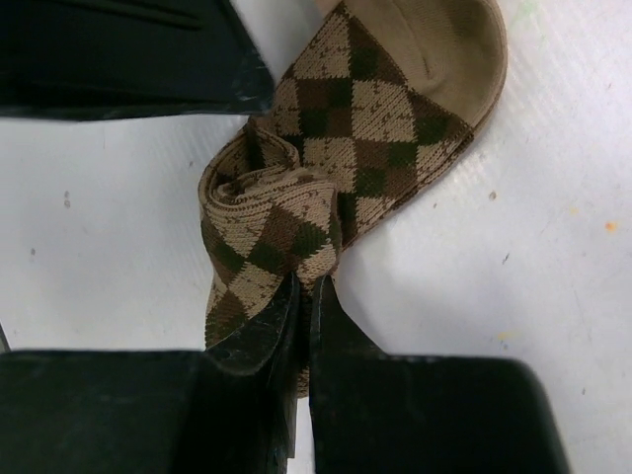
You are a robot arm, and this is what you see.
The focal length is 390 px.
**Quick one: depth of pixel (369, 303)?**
The depth is 17.2cm.

